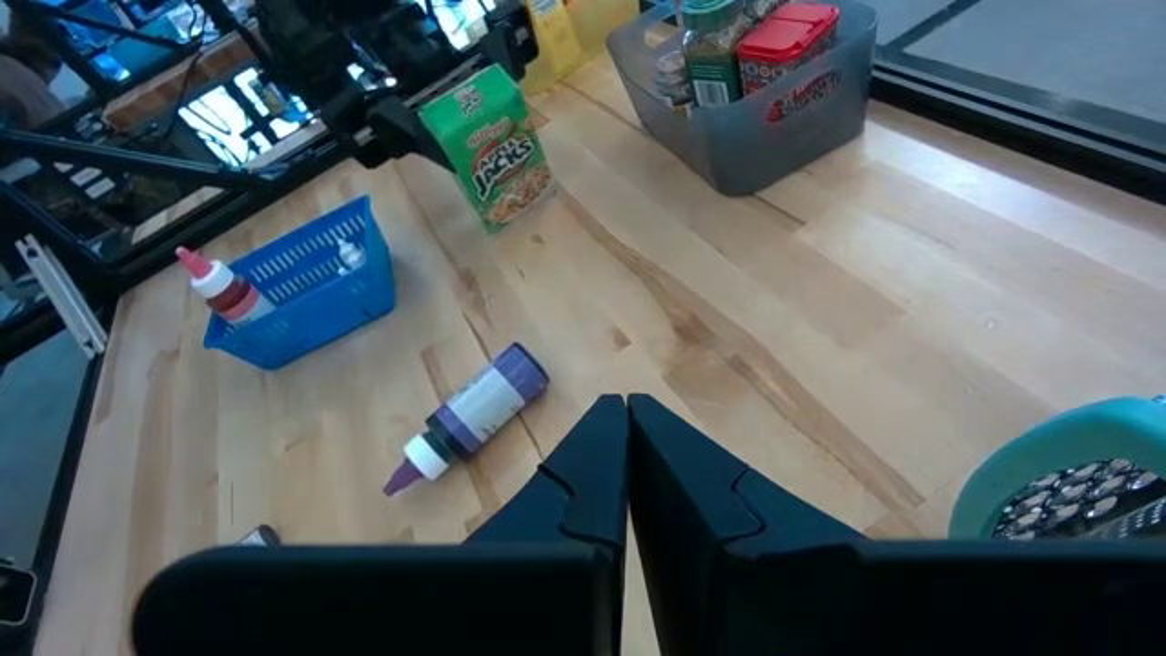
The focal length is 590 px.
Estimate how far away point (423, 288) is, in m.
0.51
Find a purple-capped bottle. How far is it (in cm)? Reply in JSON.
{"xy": [507, 385], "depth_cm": 36.1}
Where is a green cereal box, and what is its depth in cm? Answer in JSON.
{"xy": [476, 119], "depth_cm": 45.3}
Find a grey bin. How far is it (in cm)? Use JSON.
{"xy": [742, 152], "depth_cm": 40.6}
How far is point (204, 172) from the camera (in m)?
0.70
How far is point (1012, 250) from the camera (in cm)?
33.2
